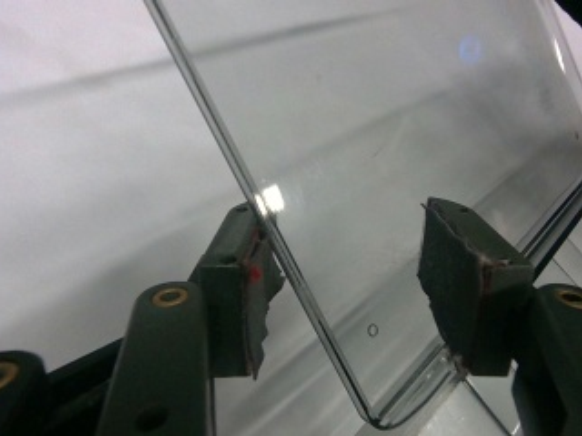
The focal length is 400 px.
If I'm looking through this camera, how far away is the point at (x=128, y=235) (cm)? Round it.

Approx. 14 cm

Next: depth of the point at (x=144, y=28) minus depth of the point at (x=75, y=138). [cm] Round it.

Approx. 4 cm

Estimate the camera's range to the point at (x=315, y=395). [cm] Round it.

Approx. 13 cm

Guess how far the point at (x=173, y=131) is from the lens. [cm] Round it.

Approx. 16 cm

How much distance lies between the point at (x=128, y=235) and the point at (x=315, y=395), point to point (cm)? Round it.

Approx. 8 cm

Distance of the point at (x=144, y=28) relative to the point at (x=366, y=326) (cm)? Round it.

Approx. 16 cm

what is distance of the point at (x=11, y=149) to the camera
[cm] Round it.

Approx. 14 cm

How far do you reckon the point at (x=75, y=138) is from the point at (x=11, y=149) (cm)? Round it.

Approx. 2 cm

